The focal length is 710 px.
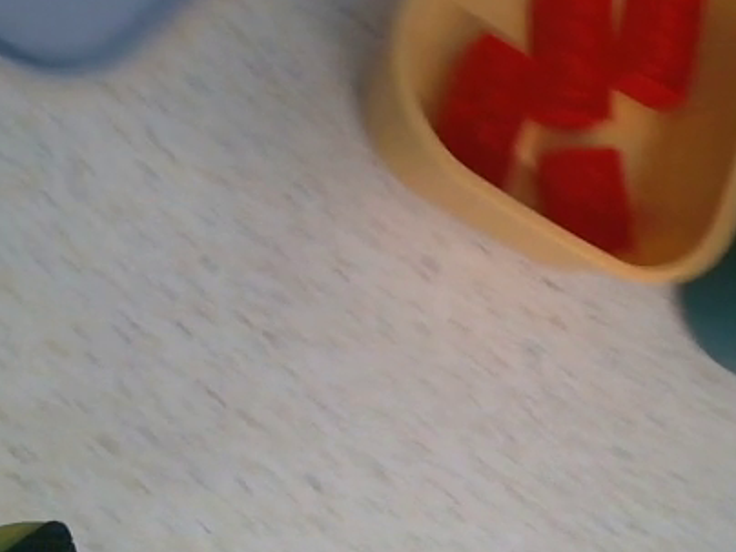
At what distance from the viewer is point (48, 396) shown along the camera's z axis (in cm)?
25.5

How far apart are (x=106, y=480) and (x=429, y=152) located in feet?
0.540

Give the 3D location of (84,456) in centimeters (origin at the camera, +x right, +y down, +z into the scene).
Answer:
(-10.1, 6.5, 25.7)

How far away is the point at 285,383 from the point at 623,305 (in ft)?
0.569

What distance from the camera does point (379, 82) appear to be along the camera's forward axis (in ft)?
0.890

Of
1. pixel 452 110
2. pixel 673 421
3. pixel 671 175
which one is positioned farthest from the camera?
pixel 673 421

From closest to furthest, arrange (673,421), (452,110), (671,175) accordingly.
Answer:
(452,110) → (671,175) → (673,421)

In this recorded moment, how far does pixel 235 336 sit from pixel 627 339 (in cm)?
19.1

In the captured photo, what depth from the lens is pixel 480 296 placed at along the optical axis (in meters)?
0.318

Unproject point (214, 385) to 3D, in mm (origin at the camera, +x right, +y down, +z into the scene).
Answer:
(-59, 42, 275)

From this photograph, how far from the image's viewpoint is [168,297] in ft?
0.893

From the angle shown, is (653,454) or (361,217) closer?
(361,217)

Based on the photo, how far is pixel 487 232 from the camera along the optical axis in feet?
1.011

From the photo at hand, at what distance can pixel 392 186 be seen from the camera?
1.011ft

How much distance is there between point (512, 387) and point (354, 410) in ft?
0.251

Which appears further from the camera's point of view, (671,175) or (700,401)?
(700,401)

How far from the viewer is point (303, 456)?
28.4 cm

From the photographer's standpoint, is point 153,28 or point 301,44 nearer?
point 153,28

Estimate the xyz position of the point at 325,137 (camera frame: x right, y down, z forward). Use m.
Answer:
(-0.017, -0.058, 0.300)

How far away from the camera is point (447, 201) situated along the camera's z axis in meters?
0.287

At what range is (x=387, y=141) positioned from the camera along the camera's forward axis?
0.282 metres

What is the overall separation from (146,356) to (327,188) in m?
0.098

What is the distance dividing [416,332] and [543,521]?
108 mm
